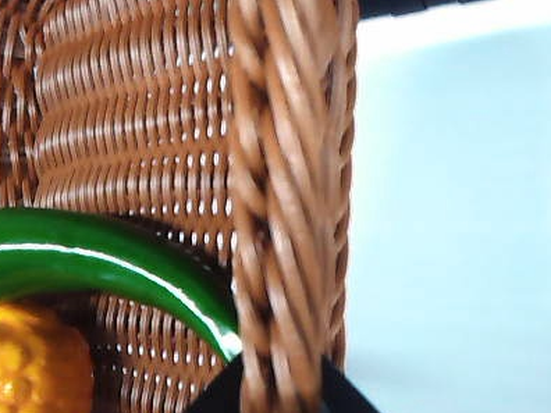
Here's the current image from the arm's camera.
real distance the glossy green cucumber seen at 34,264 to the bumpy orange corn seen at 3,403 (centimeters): 4.2
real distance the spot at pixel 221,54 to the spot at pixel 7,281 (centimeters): 8.6
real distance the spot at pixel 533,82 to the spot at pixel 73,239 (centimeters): 29.7
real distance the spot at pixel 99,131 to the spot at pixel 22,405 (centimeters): 8.9
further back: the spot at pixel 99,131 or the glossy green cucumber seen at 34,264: spot at pixel 99,131
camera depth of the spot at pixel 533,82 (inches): 14.4
